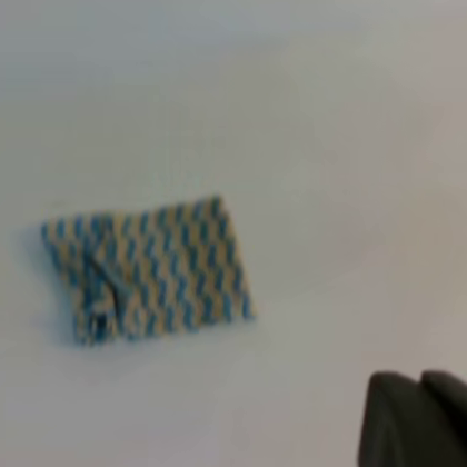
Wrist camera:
The real-world width of the rag is close to 12.2 centimeters.
The camera's distance to the table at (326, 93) comes out to 53.7 centimeters.
